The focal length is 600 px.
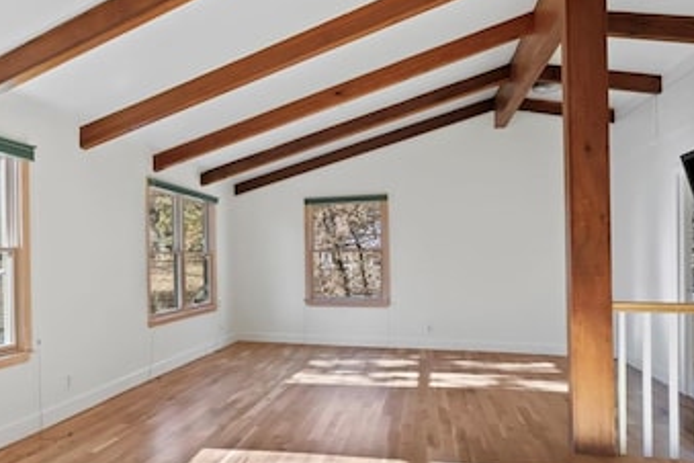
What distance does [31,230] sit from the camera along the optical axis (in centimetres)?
380

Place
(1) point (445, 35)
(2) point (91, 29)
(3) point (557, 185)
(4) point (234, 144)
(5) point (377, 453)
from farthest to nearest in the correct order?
(3) point (557, 185) → (4) point (234, 144) → (1) point (445, 35) → (5) point (377, 453) → (2) point (91, 29)

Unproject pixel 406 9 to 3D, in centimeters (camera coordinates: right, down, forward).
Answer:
(34, -137, 394)

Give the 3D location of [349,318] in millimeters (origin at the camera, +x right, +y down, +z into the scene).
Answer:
(-16, 1138, 7939)

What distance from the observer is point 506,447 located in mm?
3916

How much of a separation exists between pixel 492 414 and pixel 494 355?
2.79m

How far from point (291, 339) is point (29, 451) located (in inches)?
189

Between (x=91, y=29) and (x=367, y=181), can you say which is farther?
(x=367, y=181)

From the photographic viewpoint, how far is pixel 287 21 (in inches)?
153

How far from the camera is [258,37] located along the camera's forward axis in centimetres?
399

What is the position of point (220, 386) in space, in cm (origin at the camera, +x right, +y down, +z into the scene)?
(-117, 141, 535)

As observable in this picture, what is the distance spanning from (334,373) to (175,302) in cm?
192

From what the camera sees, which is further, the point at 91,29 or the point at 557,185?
the point at 557,185

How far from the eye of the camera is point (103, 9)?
2949 mm

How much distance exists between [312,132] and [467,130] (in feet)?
6.72

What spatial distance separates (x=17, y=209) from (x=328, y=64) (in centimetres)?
263

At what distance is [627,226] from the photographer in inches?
276

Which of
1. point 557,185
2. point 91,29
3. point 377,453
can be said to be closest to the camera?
point 91,29

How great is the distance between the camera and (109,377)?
4.78 meters

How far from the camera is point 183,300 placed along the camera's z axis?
6657mm

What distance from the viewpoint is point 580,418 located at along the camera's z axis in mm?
3823

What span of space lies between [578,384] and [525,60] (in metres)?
3.08
